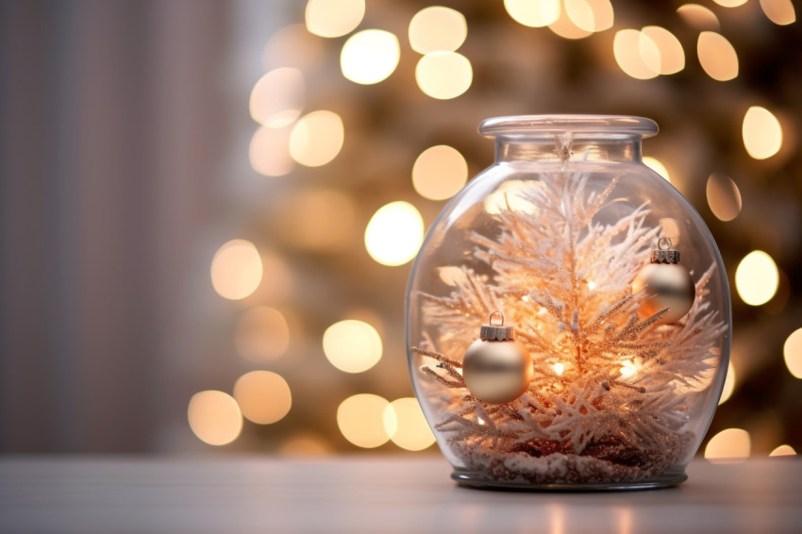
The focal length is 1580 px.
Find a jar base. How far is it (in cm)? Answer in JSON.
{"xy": [576, 488], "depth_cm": 83.4}
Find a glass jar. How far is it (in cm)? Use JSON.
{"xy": [568, 313], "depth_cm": 84.1}
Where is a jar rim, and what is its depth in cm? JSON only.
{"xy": [567, 125], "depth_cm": 86.6}
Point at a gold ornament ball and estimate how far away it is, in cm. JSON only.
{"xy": [496, 370], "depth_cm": 81.0}
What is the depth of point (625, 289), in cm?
85.2
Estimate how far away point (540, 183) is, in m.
0.882
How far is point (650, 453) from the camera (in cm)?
84.3
